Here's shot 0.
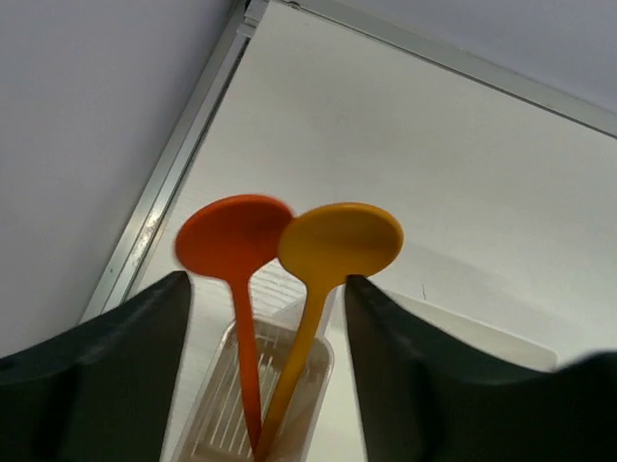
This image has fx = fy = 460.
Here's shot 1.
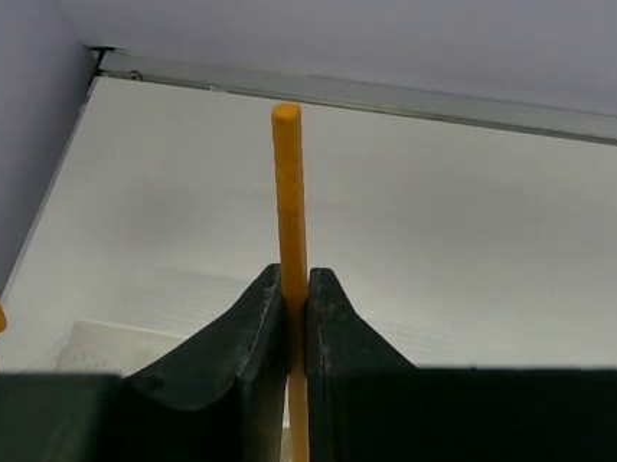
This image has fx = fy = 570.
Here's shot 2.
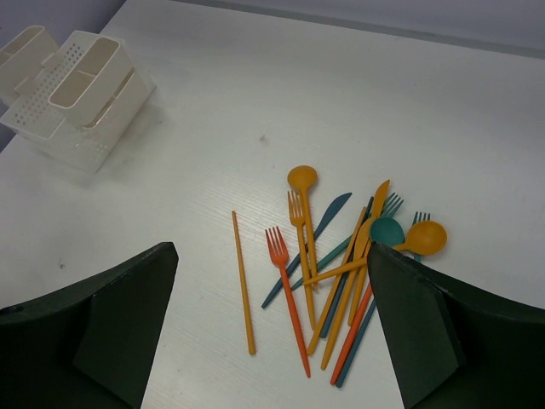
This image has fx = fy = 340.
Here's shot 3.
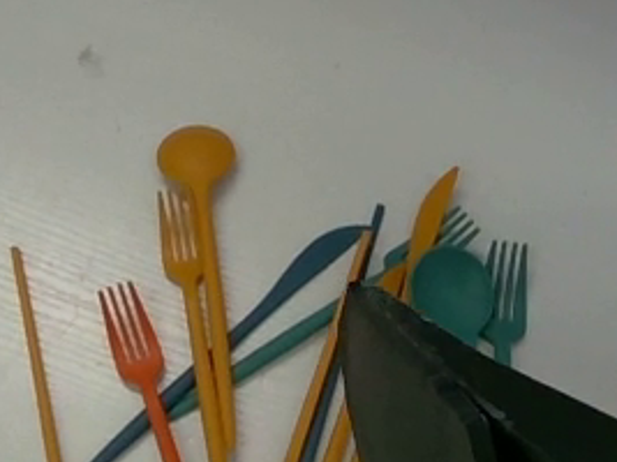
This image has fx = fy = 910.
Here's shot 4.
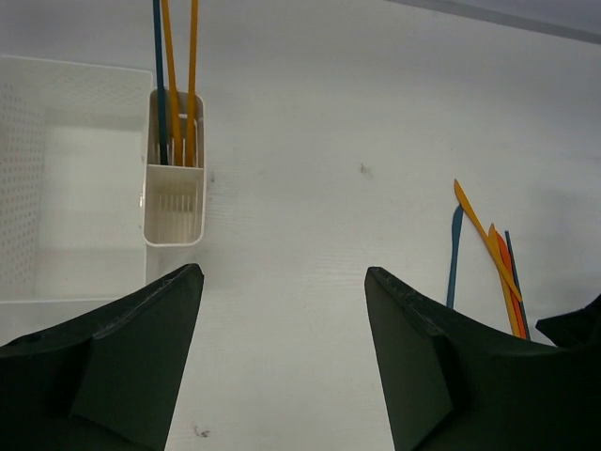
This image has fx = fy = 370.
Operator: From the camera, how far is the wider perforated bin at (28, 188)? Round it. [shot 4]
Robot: Approx. 34cm
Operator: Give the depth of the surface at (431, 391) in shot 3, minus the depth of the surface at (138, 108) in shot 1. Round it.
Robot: -37cm
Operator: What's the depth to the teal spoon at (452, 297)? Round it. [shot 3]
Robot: Approx. 45cm
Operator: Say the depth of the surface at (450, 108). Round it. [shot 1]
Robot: Approx. 45cm
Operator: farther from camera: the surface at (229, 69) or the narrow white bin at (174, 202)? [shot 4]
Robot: The surface at (229, 69)
